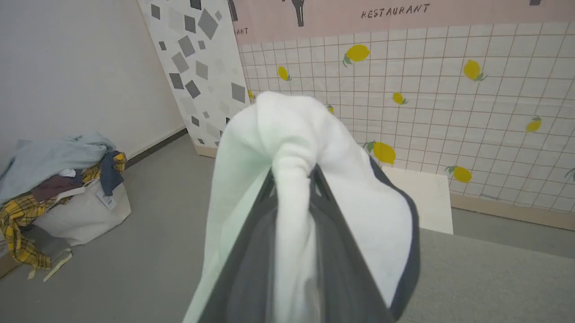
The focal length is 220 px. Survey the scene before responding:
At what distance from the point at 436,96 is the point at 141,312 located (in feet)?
3.780

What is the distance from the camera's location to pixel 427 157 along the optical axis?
776 millimetres

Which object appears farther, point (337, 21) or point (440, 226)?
point (337, 21)

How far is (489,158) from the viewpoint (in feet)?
2.238

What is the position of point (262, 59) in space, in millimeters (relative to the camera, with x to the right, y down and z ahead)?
(-90, -378, 880)

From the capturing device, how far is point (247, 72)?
37.13 inches

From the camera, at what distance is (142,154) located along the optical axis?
1.577 metres

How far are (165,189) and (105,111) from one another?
2.037 feet

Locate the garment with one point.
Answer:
[292,129]

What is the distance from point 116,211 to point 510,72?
1.541 metres

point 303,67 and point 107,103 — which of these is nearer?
point 303,67

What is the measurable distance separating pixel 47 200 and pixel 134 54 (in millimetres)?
1015

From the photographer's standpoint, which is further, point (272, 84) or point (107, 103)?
point (107, 103)

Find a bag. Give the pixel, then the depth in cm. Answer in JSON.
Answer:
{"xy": [77, 210], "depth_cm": 88.7}

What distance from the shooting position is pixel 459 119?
669 millimetres

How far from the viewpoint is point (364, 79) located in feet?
2.428

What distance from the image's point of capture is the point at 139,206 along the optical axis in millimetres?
1152

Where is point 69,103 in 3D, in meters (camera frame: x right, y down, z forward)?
(-1.163, -0.272, 1.156)

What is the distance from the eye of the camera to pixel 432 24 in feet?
1.912
